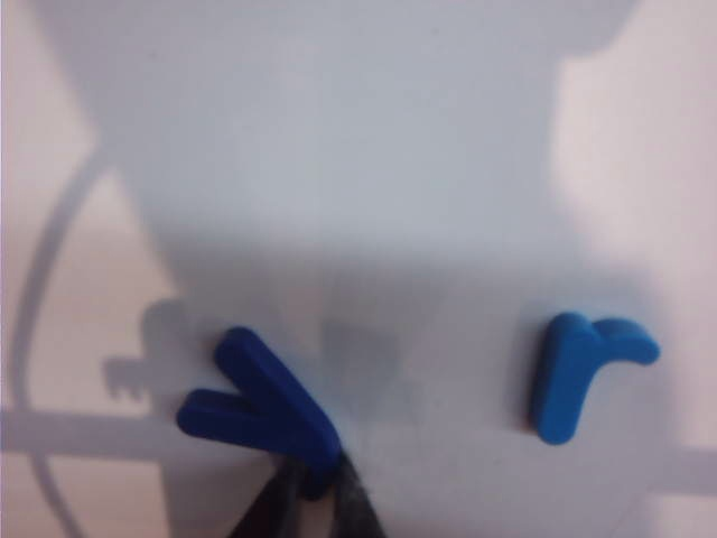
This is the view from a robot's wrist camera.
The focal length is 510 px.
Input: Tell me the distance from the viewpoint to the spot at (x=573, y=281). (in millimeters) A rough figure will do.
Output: Looking through the camera, the spot at (x=573, y=281) is about 82 mm away.
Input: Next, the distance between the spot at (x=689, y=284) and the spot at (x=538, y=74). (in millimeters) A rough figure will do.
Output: The direct distance between the spot at (x=689, y=284) and the spot at (x=538, y=74) works out to 42 mm.
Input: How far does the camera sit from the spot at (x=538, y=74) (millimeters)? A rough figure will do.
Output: Seen from the camera, the spot at (x=538, y=74) lies at a depth of 72 mm.
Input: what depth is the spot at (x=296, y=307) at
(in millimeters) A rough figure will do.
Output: From the viewpoint of this photo, the spot at (x=296, y=307) is 86 mm away.
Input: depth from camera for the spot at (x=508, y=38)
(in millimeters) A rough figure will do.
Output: The picture puts the spot at (x=508, y=38) at a depth of 71 mm.
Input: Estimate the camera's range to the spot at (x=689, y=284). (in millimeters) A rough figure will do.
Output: From the lens, the spot at (x=689, y=284) is about 82 mm away.
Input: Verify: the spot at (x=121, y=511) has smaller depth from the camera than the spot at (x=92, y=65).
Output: no
